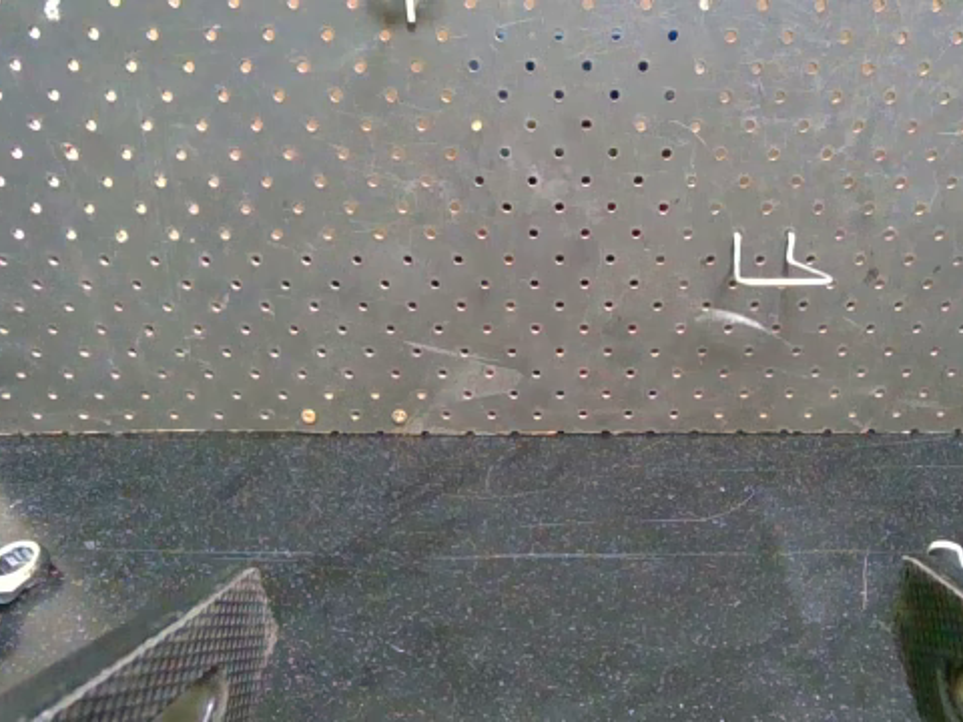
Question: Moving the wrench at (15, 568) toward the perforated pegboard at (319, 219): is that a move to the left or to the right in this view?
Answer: right

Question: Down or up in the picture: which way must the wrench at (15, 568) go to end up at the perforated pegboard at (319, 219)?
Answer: up

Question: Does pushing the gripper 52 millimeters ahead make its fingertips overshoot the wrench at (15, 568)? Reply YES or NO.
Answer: NO

